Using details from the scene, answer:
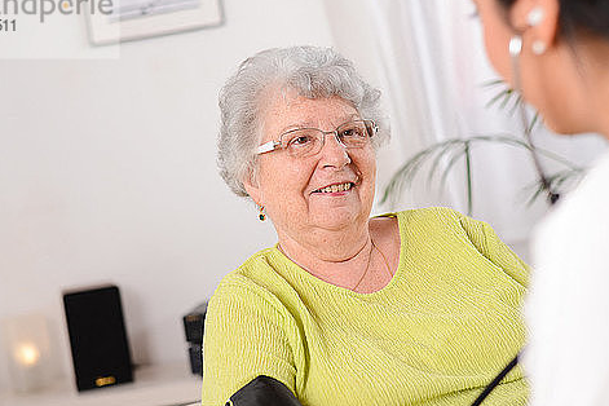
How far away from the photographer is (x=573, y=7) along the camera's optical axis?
0.75 meters

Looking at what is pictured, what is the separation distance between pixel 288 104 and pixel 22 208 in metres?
1.70

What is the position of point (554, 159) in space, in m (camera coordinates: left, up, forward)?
(-0.82, 0.14, 2.82)

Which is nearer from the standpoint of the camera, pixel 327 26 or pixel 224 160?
pixel 224 160

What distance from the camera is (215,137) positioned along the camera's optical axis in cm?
307

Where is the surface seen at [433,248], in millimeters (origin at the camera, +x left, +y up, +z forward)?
(-276, -98, 1830)

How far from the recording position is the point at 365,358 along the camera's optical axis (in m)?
1.57

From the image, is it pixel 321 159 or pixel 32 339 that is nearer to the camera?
pixel 321 159

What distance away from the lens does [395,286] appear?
5.71 feet

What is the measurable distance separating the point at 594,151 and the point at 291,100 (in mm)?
1441

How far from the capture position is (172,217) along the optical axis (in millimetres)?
3100

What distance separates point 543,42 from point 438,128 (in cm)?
216

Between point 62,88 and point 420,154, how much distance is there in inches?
52.8

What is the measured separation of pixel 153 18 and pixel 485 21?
235 cm

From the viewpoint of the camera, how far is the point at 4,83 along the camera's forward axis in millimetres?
3107

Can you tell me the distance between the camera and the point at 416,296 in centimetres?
172

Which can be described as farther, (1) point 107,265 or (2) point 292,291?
(1) point 107,265

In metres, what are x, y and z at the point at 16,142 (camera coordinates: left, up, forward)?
(1.04, 0.22, 3.11)

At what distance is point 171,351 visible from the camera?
3113mm

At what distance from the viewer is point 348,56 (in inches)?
115

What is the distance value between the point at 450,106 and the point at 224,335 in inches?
63.0
